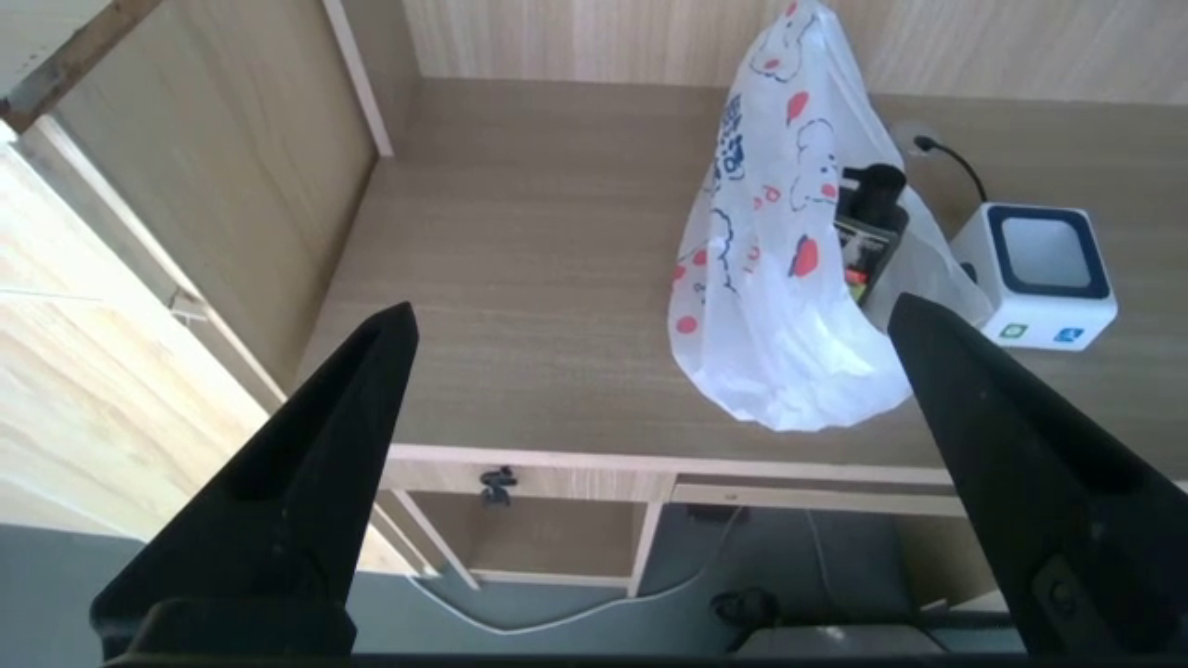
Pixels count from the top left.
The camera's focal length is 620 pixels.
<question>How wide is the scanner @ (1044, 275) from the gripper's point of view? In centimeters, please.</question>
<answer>Maybe 10.5cm.</answer>
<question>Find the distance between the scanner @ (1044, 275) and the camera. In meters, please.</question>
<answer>Roughly 0.500m.</answer>
